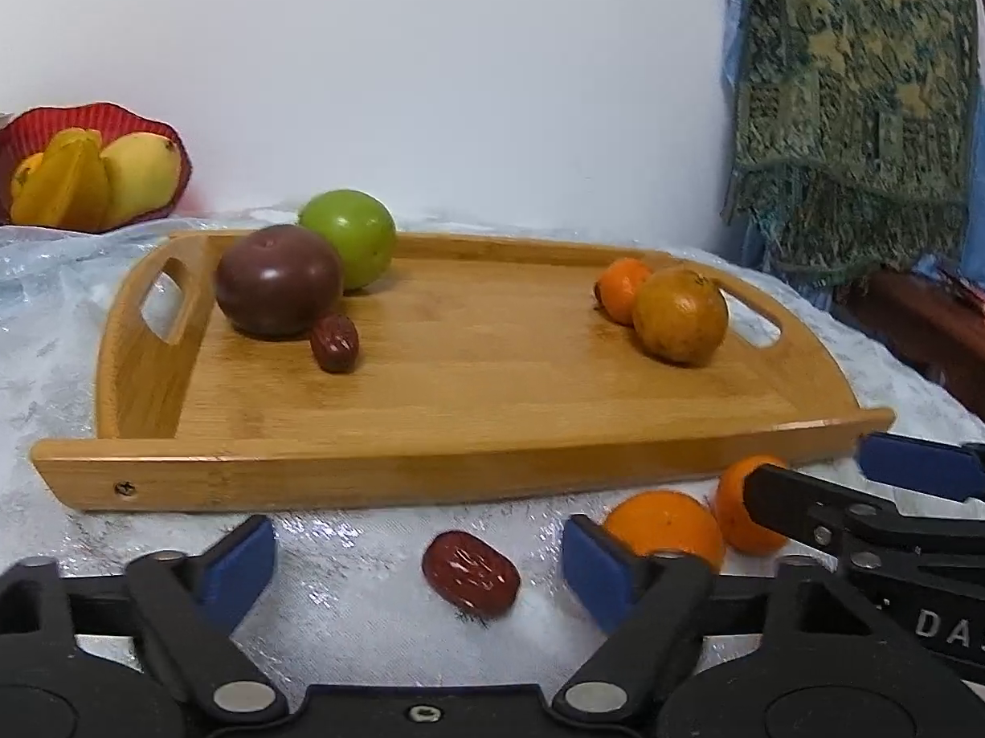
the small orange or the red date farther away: The small orange.
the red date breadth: 2.1 centimeters.
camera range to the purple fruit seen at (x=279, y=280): 26.9 centimeters.
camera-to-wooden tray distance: 26.5 centimeters.
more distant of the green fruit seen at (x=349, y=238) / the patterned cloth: The patterned cloth.
